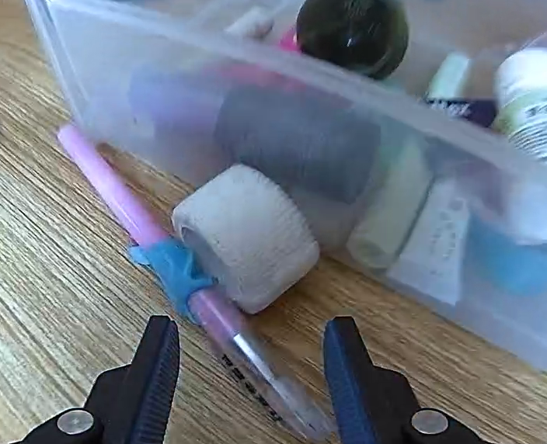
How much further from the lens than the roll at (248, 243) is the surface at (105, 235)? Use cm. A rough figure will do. 4
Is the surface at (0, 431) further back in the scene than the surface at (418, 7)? No
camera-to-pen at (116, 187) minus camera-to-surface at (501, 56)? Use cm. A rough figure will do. -7
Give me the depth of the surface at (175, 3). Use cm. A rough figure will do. 19
